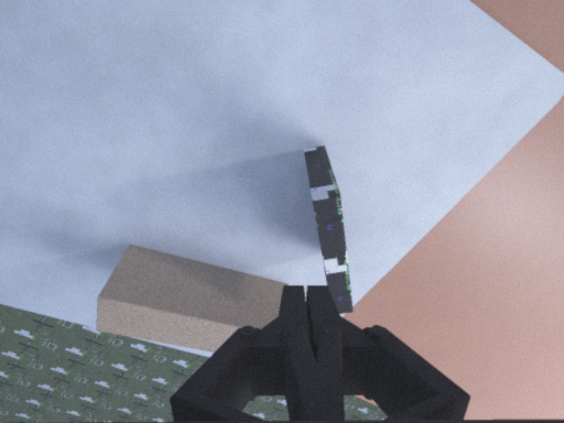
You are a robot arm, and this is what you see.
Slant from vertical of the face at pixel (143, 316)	90 deg
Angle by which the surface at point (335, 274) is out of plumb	90 deg
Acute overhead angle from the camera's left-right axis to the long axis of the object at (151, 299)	21 deg
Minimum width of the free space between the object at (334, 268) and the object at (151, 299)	0.05 m
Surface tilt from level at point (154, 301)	90 deg
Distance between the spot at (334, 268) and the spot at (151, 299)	0.14 m
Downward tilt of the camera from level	55 deg
